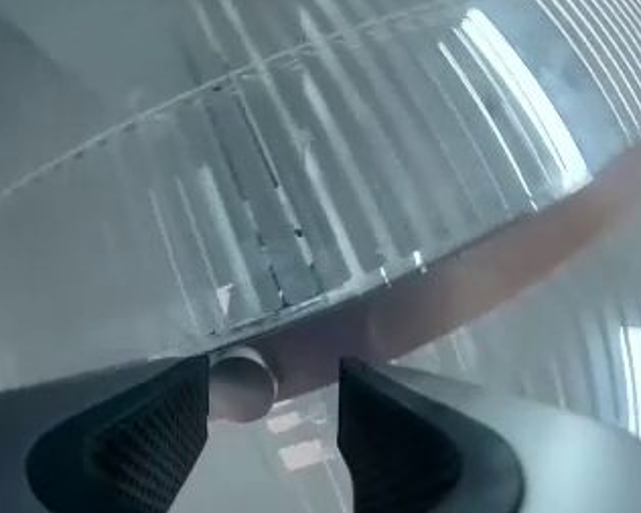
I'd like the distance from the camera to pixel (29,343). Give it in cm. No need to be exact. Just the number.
16
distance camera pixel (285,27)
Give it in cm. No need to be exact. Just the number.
18
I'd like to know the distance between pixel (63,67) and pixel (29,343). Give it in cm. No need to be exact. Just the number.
22
